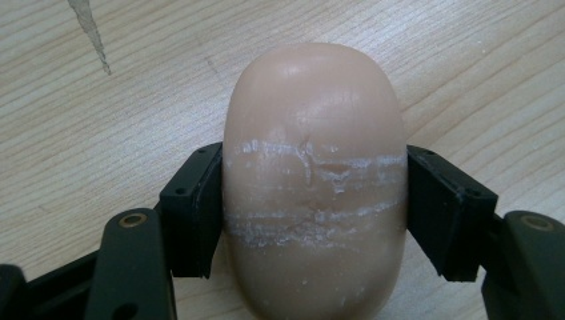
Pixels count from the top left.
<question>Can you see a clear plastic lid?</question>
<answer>no</answer>
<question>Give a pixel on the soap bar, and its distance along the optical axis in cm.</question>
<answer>(x=315, y=180), 6.9 centimeters</answer>
